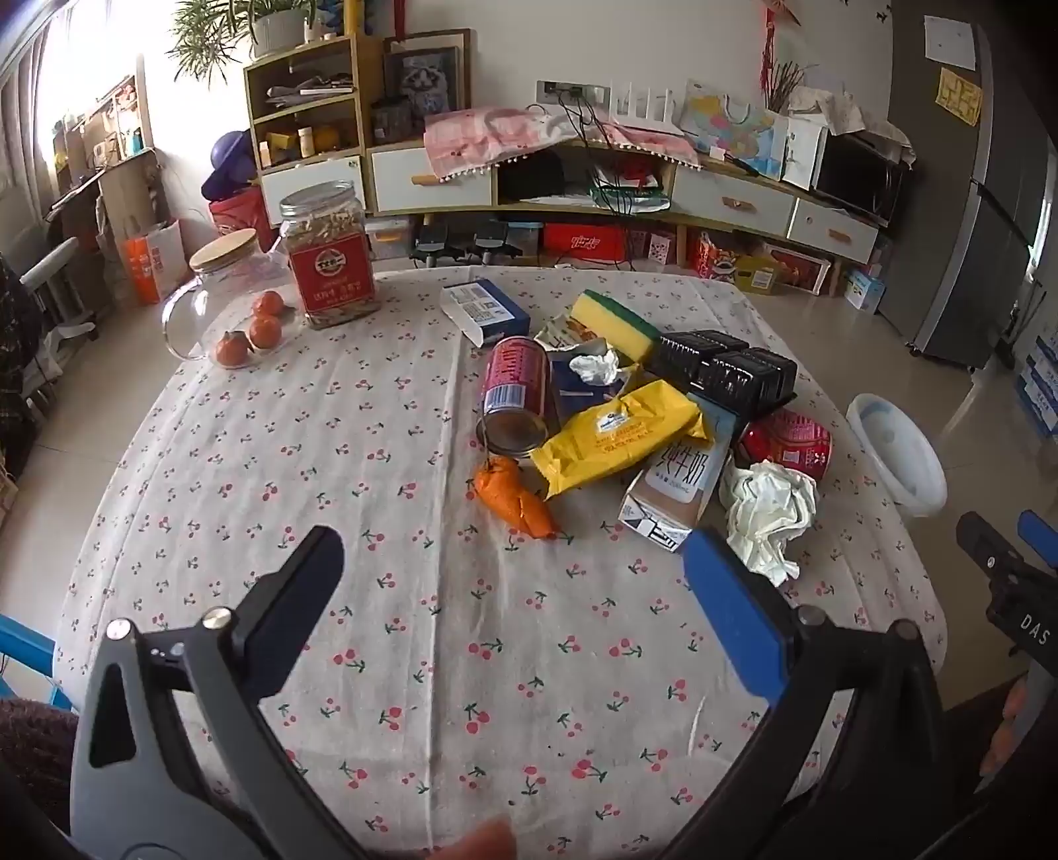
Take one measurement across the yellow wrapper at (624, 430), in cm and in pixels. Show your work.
Physical span ≈ 11.6 cm
Edge pixels: (534, 463), (697, 405)
Apparent span = √((697 − 534)² + (463 − 405)²) = 173 px
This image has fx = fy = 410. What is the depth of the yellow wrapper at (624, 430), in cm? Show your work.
Depth = focal length × physical span ÷ apparent span = 410 × 11.6 ÷ 173 = 27.5 cm
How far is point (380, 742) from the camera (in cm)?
15.1
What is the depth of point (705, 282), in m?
0.50
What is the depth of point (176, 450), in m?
0.28
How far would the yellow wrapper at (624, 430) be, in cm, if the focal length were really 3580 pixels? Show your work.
Depth = focal length × physical span ÷ apparent span = 3580 × 11.6 ÷ 173 = 240.0 cm
